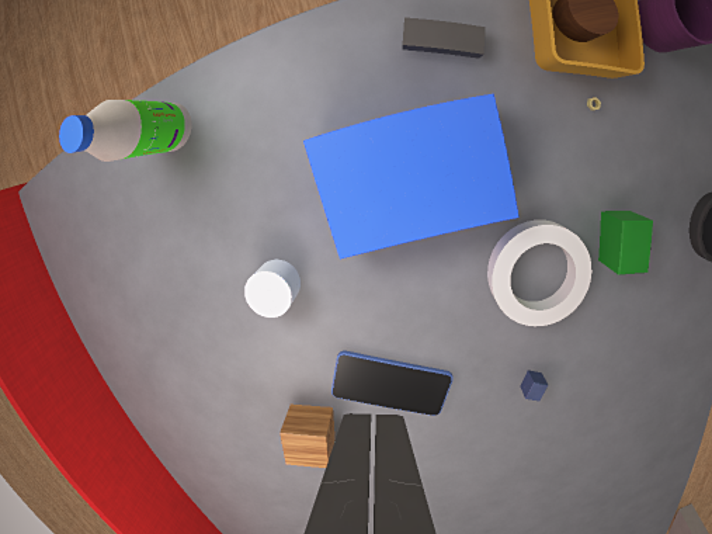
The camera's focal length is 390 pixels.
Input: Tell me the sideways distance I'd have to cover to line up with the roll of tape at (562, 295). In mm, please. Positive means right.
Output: 202
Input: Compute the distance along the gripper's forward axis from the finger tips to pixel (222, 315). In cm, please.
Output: 34.2
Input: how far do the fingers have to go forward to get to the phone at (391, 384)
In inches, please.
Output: 12.7
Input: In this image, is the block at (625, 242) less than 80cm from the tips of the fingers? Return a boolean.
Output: true
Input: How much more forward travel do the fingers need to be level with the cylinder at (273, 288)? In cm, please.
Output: 29.9
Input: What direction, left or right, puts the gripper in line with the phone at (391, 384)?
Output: right
